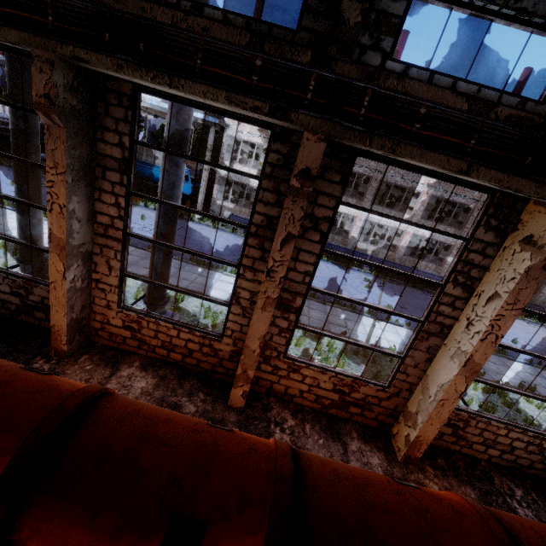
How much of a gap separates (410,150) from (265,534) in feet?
18.1

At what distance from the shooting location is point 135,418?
3801mm

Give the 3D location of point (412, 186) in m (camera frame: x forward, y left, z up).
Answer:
(23.16, -11.83, 7.34)

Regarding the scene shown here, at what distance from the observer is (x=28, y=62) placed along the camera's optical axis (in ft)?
21.2

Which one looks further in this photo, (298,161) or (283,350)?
(283,350)

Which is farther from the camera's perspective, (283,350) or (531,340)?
(531,340)

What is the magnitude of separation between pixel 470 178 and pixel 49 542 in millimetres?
7401

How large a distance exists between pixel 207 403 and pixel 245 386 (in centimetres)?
107

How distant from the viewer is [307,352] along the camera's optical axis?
35.1 feet

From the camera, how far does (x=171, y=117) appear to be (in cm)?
637

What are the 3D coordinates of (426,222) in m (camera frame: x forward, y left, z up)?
(24.00, -13.54, 4.46)

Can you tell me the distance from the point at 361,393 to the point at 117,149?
8.21 metres

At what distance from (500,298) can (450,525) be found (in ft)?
12.7

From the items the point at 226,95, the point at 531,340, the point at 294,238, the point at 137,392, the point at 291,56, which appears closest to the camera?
the point at 291,56

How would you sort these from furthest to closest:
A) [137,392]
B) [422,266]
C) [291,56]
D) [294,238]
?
[422,266] > [137,392] > [294,238] > [291,56]

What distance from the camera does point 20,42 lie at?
173 inches

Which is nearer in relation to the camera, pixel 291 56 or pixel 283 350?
pixel 291 56

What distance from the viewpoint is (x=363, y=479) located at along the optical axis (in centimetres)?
395

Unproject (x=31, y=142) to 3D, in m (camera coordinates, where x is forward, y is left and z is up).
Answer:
(7.09, 6.28, 3.38)

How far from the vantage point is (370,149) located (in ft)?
15.1

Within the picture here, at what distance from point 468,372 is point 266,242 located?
5.10 metres

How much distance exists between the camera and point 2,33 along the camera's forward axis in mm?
4391

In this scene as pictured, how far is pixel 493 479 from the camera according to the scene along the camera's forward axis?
6.97m
